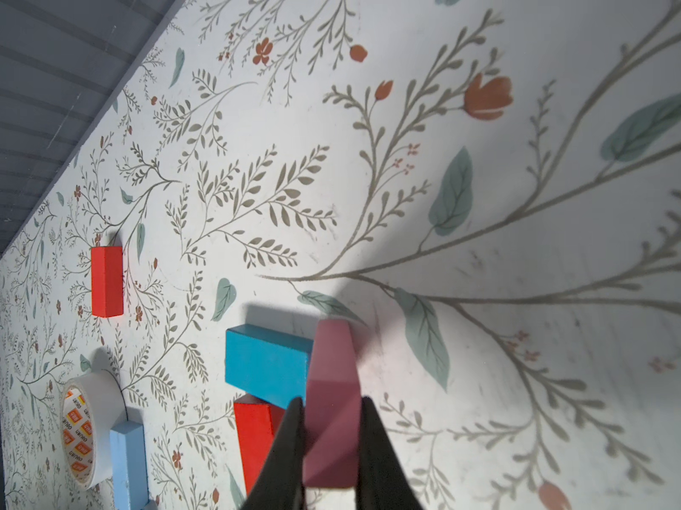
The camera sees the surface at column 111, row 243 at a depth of 27 centimetres.
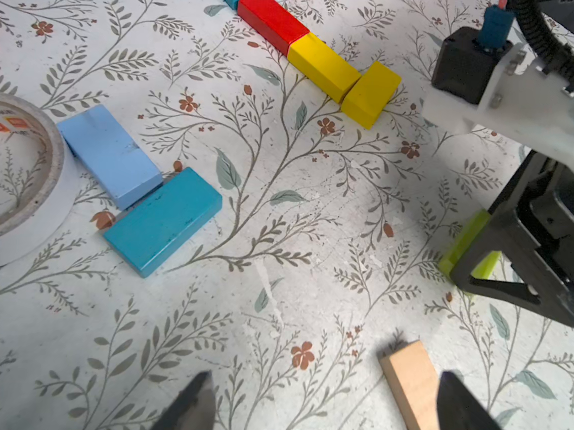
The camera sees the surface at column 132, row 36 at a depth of 27 centimetres.
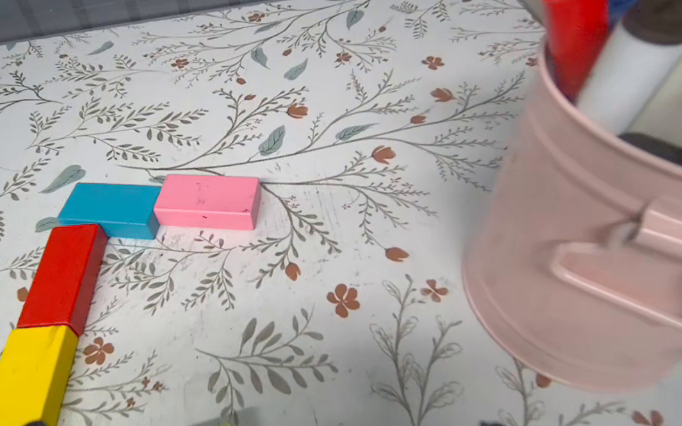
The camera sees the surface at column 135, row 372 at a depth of 20 centimetres.
